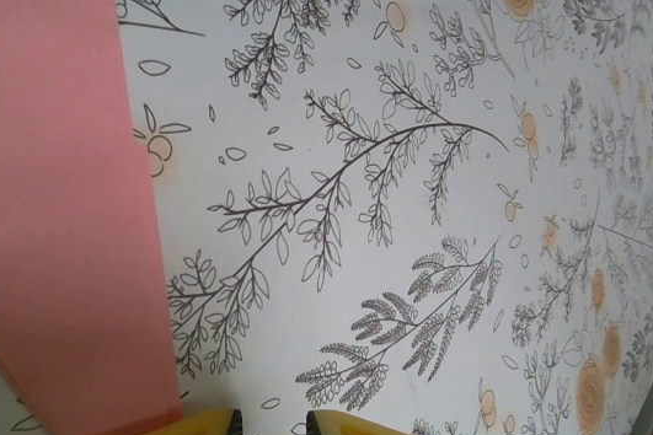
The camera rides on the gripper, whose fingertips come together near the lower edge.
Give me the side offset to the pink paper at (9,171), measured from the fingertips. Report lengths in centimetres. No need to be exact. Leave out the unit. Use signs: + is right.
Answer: -4
